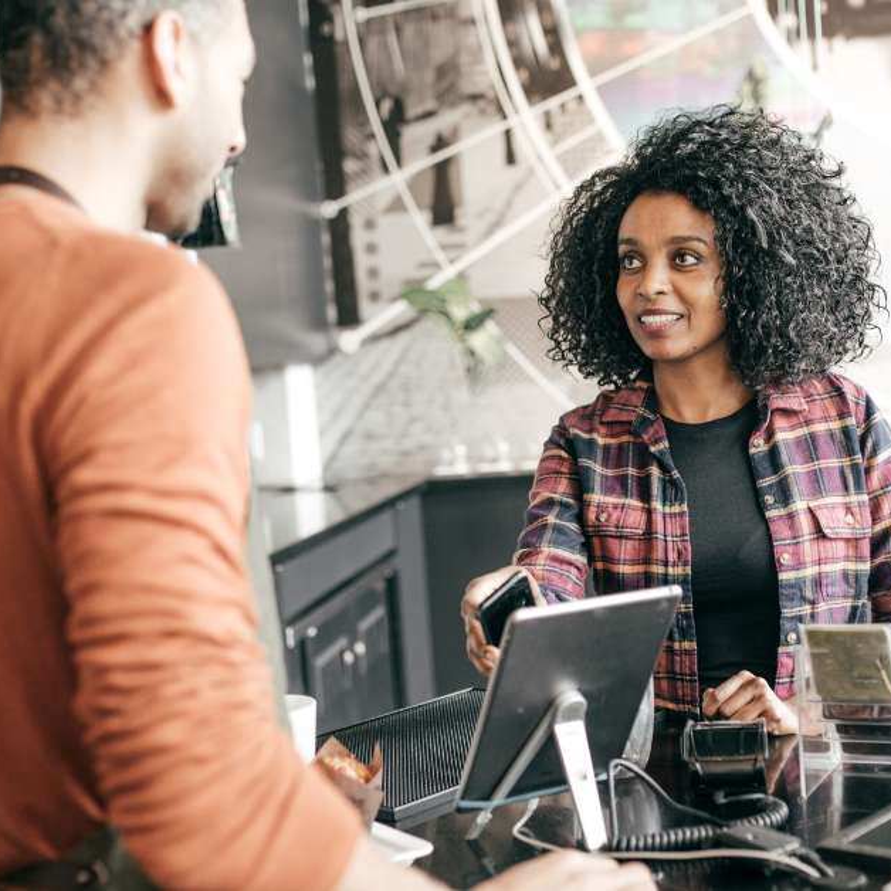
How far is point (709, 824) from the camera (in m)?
1.293
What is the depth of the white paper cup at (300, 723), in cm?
141.6
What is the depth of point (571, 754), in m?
1.264
